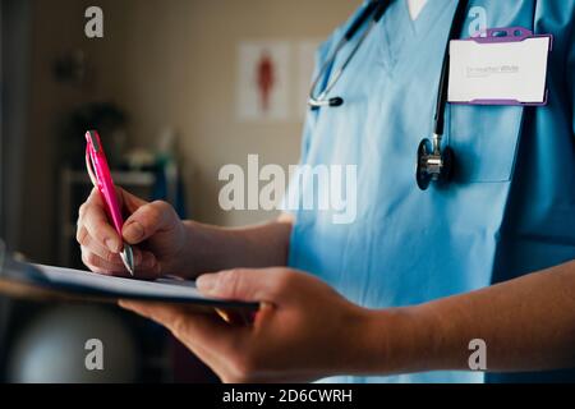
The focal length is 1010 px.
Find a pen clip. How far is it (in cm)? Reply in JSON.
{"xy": [91, 166], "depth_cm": 89.8}
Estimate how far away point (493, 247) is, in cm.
88.0
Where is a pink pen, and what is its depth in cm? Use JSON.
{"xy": [106, 191], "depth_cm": 87.8}
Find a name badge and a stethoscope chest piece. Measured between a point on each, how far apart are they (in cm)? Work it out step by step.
Name badge: pixel (500, 68), depth ≈ 89.3 cm
Stethoscope chest piece: pixel (433, 162), depth ≈ 89.6 cm
Difference in the image plane ≈ 10.2 cm
Depth difference = 89.6 - 89.3 = 0.3 cm
Distance = √(difference in the image plane² + depth difference²) = √(10.2² + 0.3²) = 10.2 cm
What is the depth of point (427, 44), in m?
0.986
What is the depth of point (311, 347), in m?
0.723
